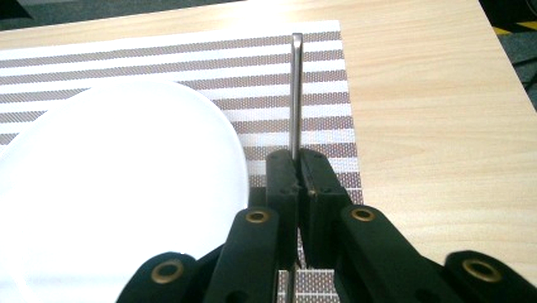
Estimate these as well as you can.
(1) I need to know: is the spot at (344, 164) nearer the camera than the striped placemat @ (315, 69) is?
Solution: yes
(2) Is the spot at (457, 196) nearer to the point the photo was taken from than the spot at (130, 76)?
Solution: yes
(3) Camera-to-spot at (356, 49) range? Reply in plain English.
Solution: The spot at (356, 49) sits 0.235 m from the camera.
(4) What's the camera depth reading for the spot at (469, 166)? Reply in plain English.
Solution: In camera coordinates, the spot at (469, 166) has a depth of 0.181 m.
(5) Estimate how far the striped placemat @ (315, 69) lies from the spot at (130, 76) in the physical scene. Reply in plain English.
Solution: The direct distance between the spot at (130, 76) and the striped placemat @ (315, 69) works out to 0.168 m.
